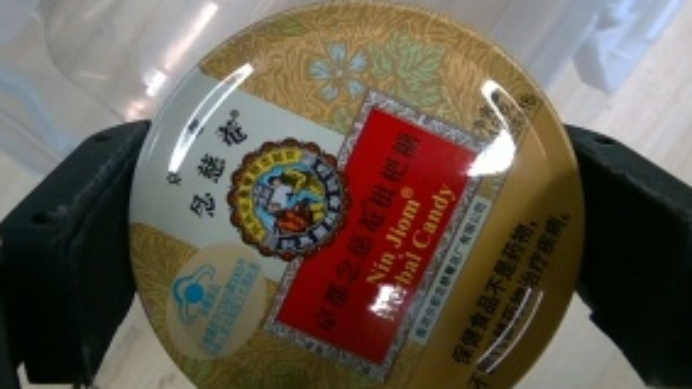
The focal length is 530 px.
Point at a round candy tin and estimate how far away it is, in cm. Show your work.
Position in the image: (358, 209)
Opposite edges: (133, 205), (580, 205)
Apparent size = 580 - 133 = 447 px
Real size ≈ 6.7 cm
Depth = focal length · real size / apparent size = 530 · 6.7 / 447 = 7.9 cm
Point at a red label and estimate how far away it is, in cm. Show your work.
Position in the image: (358, 280)
Opposite edges: (331, 342), (427, 131)
Apparent size = √((427 - 331)² + (342 - 131)²) = 232 px
Real size ≈ 3.5 cm
Depth = focal length · real size / apparent size = 530 · 3.5 / 232 = 8.0 cm
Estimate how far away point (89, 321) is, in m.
0.07
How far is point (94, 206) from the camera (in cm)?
7.3
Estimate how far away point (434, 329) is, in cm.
7.9
